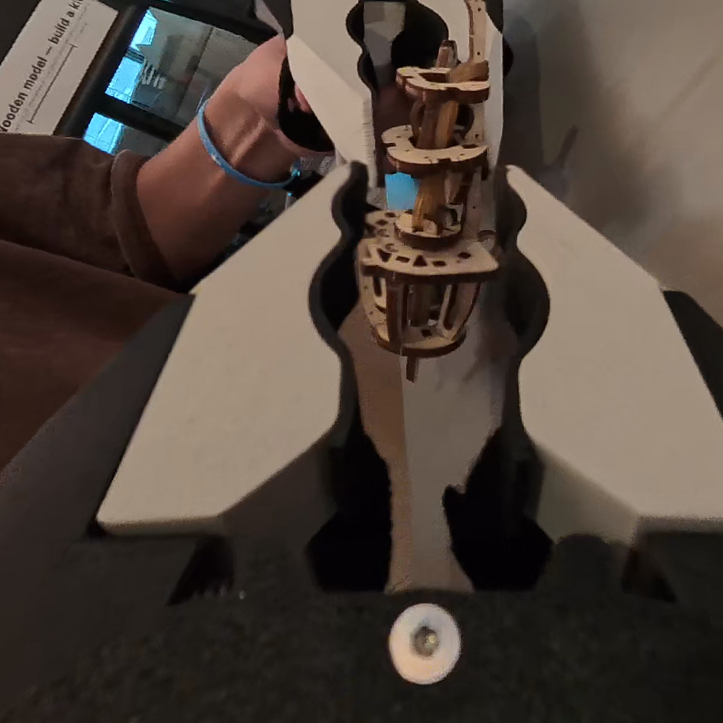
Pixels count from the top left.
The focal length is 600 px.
how far is it the surface at [55, 98] to the surface at [297, 267]
[mm] Just the number. 647
how far is it the surface at [434, 278] to the surface at [454, 173]
[mm] Just the number. 30
how far is it the surface at [674, 103] to the surface at [661, 360]
[mm] Just the number. 113
For my depth test, please say which of the surface at [55, 98] and the surface at [674, 103] is the farther object. surface at [55, 98]
How far is the surface at [661, 360] from where the picture was taken? [mm] Just the number. 79
Distance of the surface at [617, 324] from the lens? [mm] Just the number. 84
quick check: the surface at [454, 173] or the surface at [297, 267] closer to cam? surface at [297, 267]
How far away does the surface at [434, 278] sit from the point where this was shot? [mm] Just the number. 144
